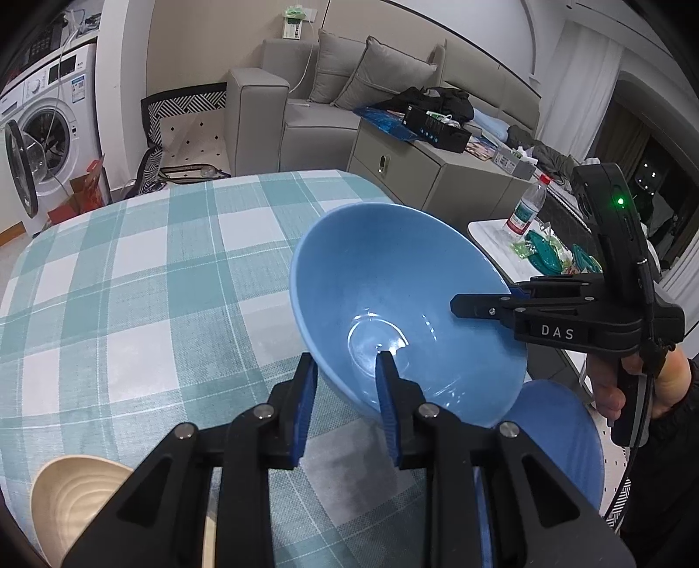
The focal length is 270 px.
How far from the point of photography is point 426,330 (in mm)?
213

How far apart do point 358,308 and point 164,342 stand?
0.586 ft

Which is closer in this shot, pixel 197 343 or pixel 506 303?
pixel 506 303

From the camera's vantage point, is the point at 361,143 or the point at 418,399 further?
the point at 361,143

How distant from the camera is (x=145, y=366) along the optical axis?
0.181m

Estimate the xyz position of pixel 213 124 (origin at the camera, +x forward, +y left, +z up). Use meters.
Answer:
(1.286, 0.835, 1.038)

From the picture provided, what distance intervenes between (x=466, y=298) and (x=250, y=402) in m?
0.188

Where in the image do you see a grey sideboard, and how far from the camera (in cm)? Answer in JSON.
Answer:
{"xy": [437, 170], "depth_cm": 58.8}

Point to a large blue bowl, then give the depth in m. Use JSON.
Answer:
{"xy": [392, 289], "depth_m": 0.217}

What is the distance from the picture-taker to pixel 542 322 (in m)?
0.120

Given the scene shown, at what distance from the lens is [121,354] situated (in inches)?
7.00

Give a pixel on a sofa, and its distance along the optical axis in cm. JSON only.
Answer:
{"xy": [306, 109], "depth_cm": 104.9}

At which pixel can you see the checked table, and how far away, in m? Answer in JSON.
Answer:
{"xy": [132, 279], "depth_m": 0.229}

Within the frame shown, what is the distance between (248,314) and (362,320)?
111 millimetres

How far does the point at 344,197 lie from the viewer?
417 millimetres

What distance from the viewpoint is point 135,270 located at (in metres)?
0.237

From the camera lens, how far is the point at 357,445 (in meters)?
0.189

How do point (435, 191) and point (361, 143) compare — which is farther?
point (361, 143)

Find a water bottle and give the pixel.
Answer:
(527, 206)

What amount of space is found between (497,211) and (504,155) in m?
0.210

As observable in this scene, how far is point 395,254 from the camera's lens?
212 millimetres

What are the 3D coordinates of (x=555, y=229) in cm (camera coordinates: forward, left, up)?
(114.0, -116.7, 34.1)

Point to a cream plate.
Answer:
(74, 493)
